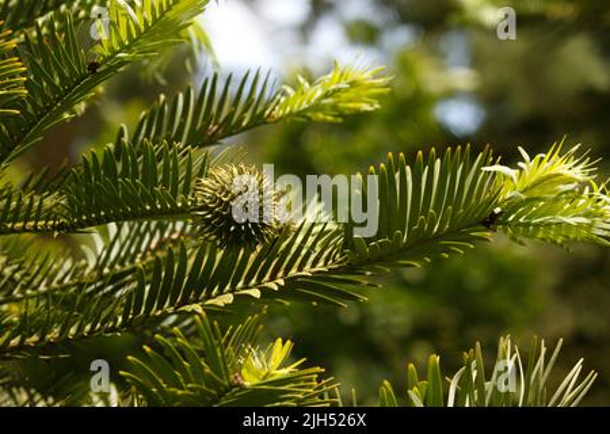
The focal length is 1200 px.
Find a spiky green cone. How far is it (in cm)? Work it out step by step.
Location: (246, 204)
Edges: (197, 183), (281, 231)
Span in pixels = sqrt((281 - 197)**2 + (231 - 183)**2) = 97 px
Physical span ~ 3.8 cm
Depth = focal length * physical span / span in pixels = 1200 * 3.8 / 97 = 47.0 cm
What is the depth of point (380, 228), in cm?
45.8
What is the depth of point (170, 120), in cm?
55.2
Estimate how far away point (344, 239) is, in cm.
45.8
